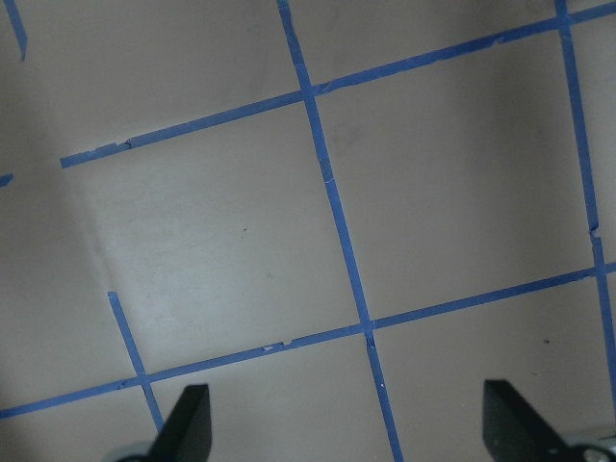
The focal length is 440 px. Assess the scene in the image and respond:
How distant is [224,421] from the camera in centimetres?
48.8

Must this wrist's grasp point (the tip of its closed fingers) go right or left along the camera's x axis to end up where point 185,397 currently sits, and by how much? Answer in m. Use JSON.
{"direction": "left", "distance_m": 0.049}

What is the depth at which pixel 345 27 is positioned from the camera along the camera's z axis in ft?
1.33

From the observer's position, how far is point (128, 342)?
18.56 inches

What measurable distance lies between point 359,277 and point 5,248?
1.195 ft

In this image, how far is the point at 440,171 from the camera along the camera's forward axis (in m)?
0.43

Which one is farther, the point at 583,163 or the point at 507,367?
the point at 507,367

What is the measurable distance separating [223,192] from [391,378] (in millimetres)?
263

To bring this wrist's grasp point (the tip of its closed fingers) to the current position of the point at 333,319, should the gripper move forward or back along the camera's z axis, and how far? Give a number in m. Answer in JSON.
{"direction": "forward", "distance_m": 0.302}

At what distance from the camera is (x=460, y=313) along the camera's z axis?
17.99 inches

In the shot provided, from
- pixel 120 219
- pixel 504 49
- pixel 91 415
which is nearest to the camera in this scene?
pixel 504 49

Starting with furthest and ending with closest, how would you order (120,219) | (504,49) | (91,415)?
(91,415), (120,219), (504,49)

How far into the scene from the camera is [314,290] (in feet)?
1.50

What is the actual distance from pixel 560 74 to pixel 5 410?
673mm

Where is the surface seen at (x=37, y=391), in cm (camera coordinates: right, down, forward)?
(-30.4, 18.0, 48.6)

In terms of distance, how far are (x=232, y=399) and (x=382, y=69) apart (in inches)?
14.69

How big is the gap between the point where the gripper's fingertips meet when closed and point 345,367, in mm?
325

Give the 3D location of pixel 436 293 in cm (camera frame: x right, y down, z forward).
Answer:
(12.5, 6.6, 45.3)

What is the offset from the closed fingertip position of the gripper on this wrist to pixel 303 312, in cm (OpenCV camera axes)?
(-2.1, 2.7, 30.2)

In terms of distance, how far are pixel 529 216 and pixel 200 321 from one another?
13.74 inches

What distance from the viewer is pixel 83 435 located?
496 mm

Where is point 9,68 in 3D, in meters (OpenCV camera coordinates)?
(-0.289, -0.151, 0.419)

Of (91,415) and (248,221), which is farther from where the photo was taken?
(91,415)

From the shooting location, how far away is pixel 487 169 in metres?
0.43

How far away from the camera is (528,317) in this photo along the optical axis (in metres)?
0.46

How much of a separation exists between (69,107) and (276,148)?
0.20m

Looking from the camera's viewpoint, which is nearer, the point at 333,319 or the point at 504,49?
the point at 504,49
